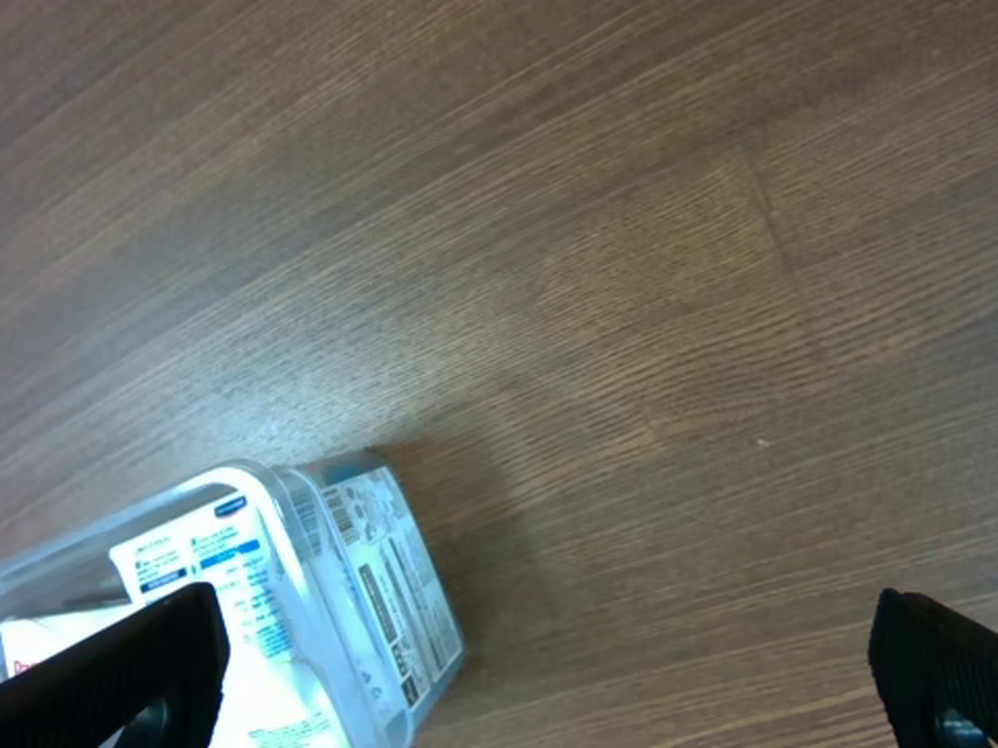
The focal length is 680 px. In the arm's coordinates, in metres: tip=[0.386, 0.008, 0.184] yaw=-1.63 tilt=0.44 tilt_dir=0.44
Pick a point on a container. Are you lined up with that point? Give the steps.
Container: at (296, 537)
Where the gripper would land: (670, 436)
Gap right in the picture ≈ -0.123 m
Gap up in the picture ≈ -0.029 m
Picture right, in the arm's axes = (cos(yaw), sin(yaw)) = (cos(-1.63), sin(-1.63)) = (-0.059, -0.998)
Picture up, in the arm's axes = (-sin(yaw), cos(yaw)) = (0.998, -0.059)
Move = gap right · picture right + gap up · picture up = -0.123 · (-0.059, -0.998) + (-0.029) · (0.998, -0.059) = (-0.022, 0.124) m
New position = tip + move = (0.386, 0.008) + (-0.022, 0.124) = (0.364, 0.132) m
Distance to move = √((-0.022)² + 0.124²) = 0.126 m
Lined up (within 0.02 m)? 0.126 ≥ 0.02, so no
